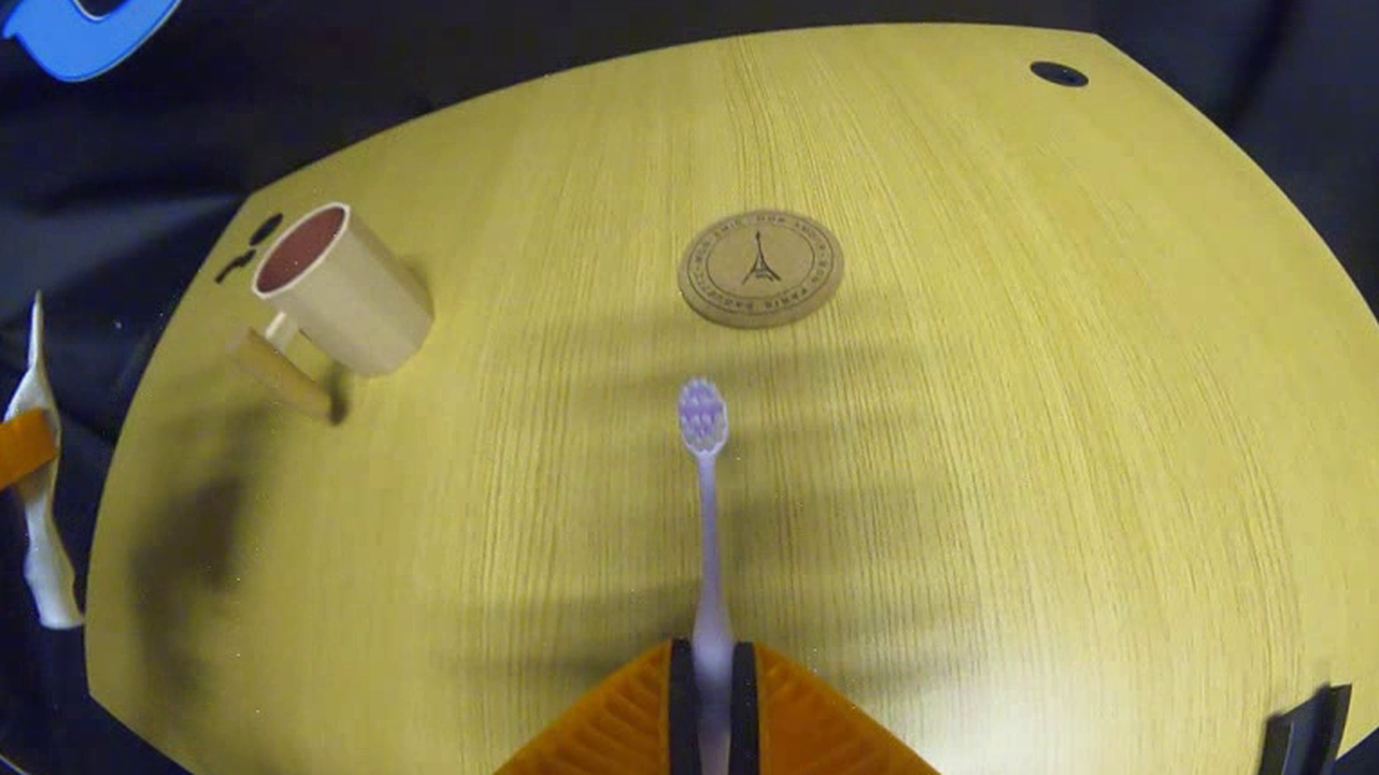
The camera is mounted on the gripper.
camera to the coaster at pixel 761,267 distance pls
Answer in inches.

Approximately 12.2 in

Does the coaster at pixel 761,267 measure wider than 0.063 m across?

Yes

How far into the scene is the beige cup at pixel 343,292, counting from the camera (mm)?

Approximately 277 mm

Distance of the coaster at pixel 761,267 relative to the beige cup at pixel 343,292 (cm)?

Approximately 23.6 cm

